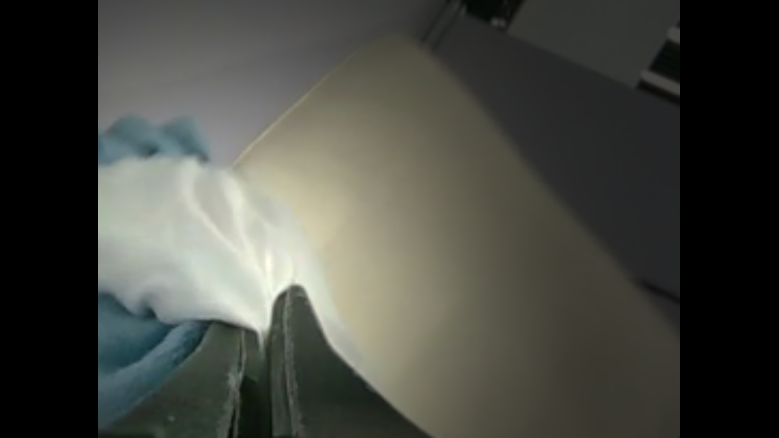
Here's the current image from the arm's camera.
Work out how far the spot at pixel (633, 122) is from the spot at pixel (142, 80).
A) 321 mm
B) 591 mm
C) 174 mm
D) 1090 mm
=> B) 591 mm
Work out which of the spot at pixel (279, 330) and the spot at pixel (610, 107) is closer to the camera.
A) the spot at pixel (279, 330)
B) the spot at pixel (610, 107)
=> A) the spot at pixel (279, 330)
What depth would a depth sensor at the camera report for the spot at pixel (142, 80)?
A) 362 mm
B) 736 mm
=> B) 736 mm
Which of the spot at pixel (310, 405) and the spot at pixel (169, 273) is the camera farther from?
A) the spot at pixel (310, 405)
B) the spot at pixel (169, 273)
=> B) the spot at pixel (169, 273)
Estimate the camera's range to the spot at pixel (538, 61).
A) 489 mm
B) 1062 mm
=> B) 1062 mm
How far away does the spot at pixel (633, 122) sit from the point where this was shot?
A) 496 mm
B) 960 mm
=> B) 960 mm
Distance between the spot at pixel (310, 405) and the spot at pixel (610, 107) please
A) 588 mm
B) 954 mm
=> B) 954 mm
